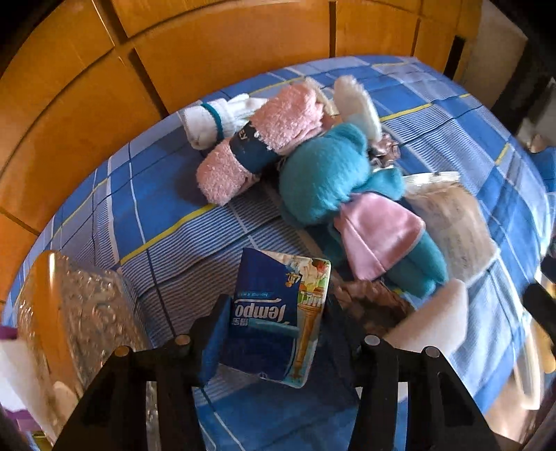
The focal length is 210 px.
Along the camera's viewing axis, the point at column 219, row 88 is 320 mm out.
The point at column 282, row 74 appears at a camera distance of 297 mm.
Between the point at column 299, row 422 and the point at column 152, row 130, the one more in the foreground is the point at column 299, row 422.
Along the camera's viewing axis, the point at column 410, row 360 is 62 mm out.
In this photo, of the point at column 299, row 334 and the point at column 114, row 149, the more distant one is the point at column 114, row 149.
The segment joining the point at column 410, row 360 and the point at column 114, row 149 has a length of 471 mm.
